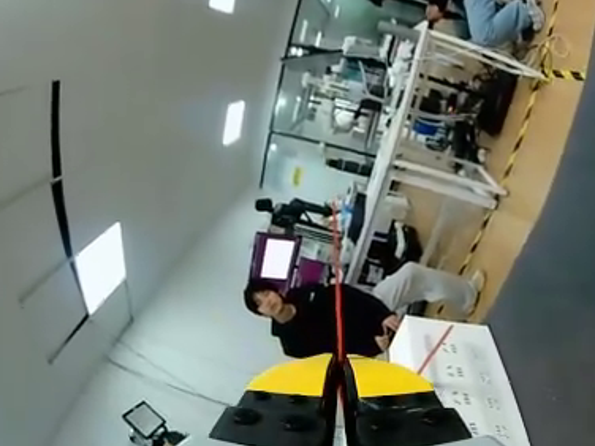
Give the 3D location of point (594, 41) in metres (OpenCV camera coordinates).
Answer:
(0.287, -0.182, 0.194)

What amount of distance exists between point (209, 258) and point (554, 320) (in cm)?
429.6

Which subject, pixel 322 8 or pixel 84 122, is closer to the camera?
pixel 84 122

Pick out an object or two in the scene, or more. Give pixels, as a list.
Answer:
- red strap (337, 298)

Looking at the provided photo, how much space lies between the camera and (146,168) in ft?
9.303

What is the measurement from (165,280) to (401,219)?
2.946 m

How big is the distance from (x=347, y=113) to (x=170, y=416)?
3318 mm

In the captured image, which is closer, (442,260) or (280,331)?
(280,331)

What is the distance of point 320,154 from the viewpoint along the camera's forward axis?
5.313 m

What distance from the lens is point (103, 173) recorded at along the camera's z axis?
223.9 centimetres

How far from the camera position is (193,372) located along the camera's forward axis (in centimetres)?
273.3

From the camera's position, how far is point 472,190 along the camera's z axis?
70.10 inches

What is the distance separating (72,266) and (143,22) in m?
1.855

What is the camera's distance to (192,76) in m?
3.058

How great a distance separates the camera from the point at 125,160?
2.486 metres

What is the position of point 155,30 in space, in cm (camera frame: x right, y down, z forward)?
(-119.3, -151.1, 219.4)

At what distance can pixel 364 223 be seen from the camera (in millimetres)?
1906

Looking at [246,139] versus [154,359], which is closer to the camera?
[154,359]
